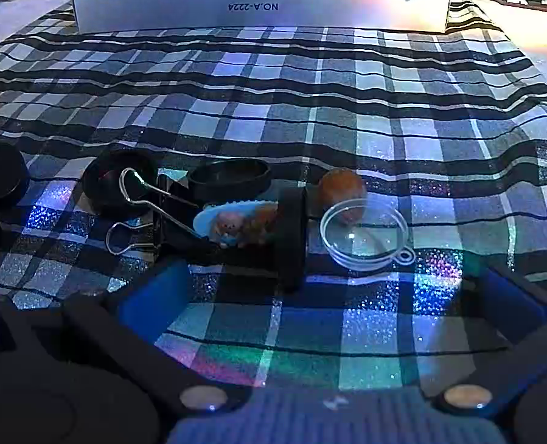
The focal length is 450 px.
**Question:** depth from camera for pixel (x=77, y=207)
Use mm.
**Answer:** Depth: 187 millimeters.

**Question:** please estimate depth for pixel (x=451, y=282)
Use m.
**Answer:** The depth is 0.150 meters.

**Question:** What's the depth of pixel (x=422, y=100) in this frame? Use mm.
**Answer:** Its depth is about 238 millimeters.

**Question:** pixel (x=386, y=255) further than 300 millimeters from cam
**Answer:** No

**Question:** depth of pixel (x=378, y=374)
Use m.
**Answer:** That's 0.129 meters.

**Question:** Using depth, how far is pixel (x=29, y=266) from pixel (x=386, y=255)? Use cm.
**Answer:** 14.0 centimeters

